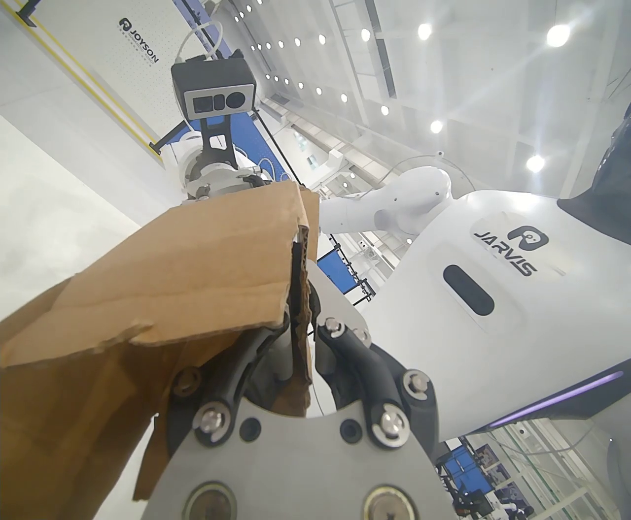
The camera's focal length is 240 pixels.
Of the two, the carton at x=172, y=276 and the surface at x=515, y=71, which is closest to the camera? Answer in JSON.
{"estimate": "carton at x=172, y=276"}
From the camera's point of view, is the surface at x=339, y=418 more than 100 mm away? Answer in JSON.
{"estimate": false}
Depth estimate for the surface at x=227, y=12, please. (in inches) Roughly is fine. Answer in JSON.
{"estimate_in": 224}
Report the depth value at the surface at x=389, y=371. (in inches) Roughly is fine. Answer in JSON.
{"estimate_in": 3}
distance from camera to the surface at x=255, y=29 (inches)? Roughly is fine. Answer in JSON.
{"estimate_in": 239}
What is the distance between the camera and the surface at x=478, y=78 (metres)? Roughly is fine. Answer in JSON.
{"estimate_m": 3.42}
